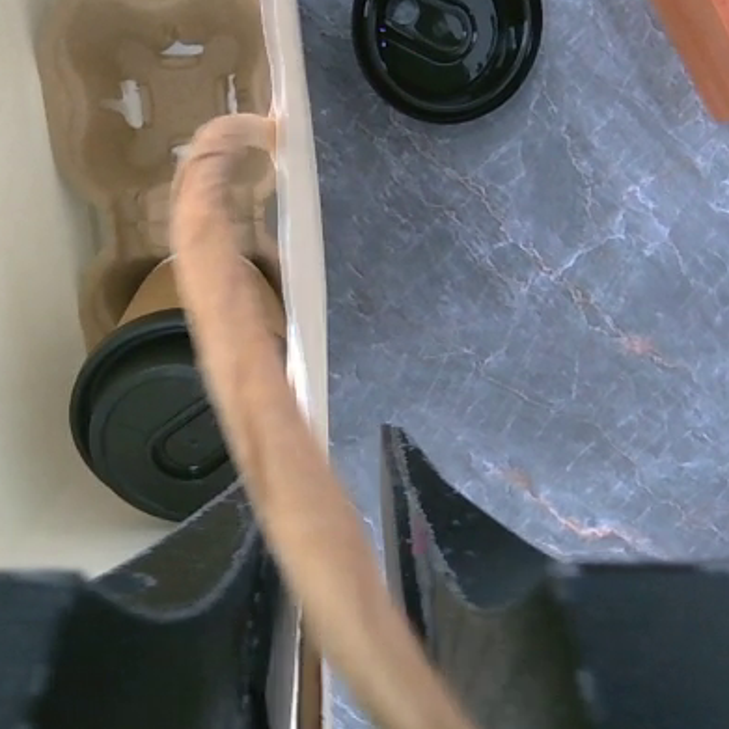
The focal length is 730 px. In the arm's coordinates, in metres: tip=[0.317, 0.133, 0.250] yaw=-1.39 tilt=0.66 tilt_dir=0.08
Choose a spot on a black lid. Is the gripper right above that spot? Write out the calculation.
Black lid: pixel (450, 6)
Spot straight below the gripper: (308, 285)
Offset right in the picture ≈ 0.070 m
Offset up in the picture ≈ 0.136 m
Picture right, in the arm's axes = (cos(yaw), sin(yaw)) = (cos(-1.39), sin(-1.39)) = (0.180, -0.984)
Picture up, in the arm's axes = (-sin(yaw), cos(yaw)) = (0.984, 0.180)
Move = offset right × picture right + offset up × picture up = 0.070 × (0.180, -0.984) + 0.136 × (0.984, 0.180) = (0.146, -0.044) m
Target = tip + move = (0.317, 0.133) + (0.146, -0.044) = (0.463, 0.089) m
Distance to move = √(0.146² + (-0.044)²) = 0.152 m
Lined up (within 0.02 m)? 0.152 ≥ 0.02, so no
